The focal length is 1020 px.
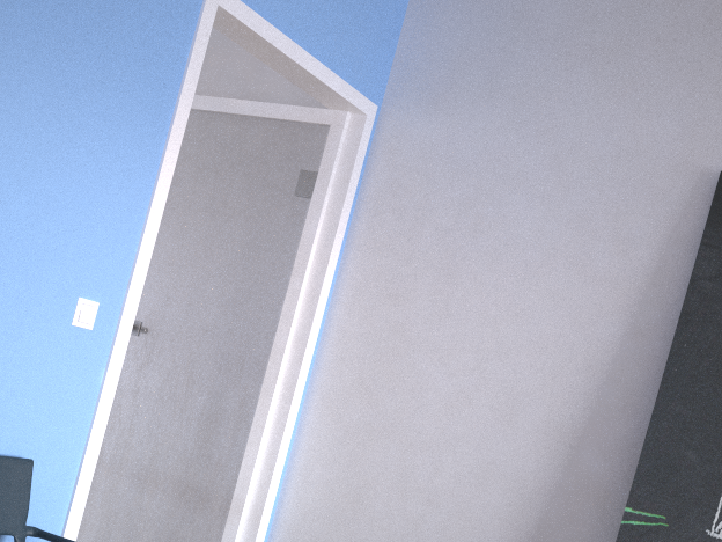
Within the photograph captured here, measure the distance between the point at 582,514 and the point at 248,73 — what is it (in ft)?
7.43

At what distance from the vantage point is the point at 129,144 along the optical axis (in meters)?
2.89

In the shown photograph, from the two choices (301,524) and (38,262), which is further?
(301,524)

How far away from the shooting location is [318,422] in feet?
12.4

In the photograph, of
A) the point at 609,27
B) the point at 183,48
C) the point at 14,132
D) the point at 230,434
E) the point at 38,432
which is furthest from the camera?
the point at 230,434

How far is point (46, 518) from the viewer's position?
9.23 feet

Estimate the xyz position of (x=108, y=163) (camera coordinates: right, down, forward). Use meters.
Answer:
(-0.70, -0.29, 2.83)

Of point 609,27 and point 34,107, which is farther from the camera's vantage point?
point 609,27

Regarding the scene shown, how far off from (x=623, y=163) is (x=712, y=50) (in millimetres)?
437

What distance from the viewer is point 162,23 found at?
9.61ft

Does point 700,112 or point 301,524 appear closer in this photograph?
point 700,112

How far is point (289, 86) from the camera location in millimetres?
4210

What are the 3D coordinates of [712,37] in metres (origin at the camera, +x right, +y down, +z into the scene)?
(1.12, -0.74, 3.40)

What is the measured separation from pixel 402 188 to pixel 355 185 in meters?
0.18

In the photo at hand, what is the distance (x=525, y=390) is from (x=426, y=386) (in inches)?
14.4

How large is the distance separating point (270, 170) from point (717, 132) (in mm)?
1619

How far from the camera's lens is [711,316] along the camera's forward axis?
3118 mm

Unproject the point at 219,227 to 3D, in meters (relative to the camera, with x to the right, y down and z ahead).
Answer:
(-0.56, -0.17, 4.05)

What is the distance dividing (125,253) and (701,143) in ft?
6.00

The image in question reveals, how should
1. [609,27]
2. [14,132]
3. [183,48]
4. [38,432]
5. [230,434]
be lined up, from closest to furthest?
[14,132] < [38,432] < [183,48] < [609,27] < [230,434]

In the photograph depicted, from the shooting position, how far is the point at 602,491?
322 centimetres

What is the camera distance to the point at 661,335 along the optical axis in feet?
10.7

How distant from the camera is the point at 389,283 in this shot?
3.78m
